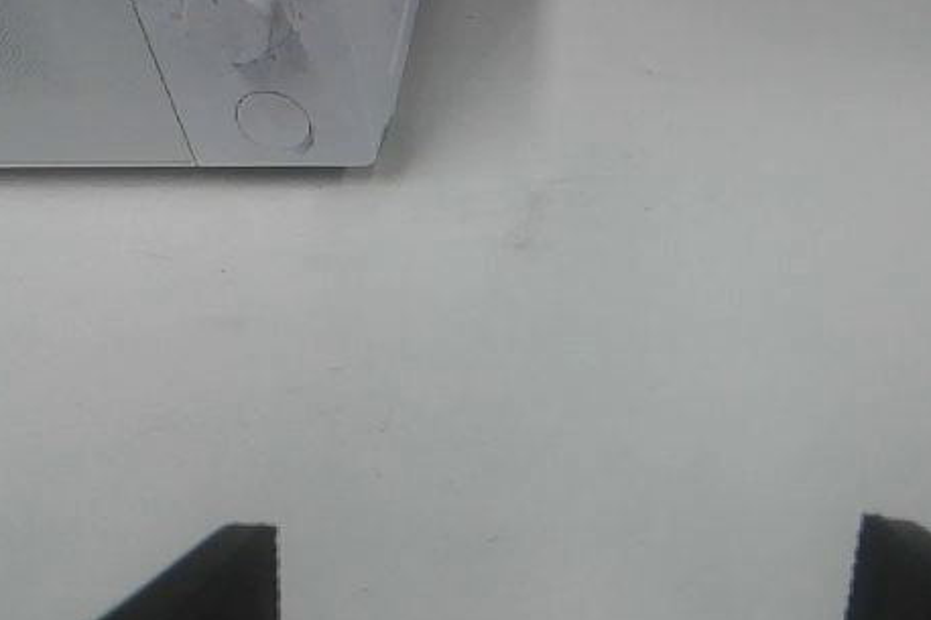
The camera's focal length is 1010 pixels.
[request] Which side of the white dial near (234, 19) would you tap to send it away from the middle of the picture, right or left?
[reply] right
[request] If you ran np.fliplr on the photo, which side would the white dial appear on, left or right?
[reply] right
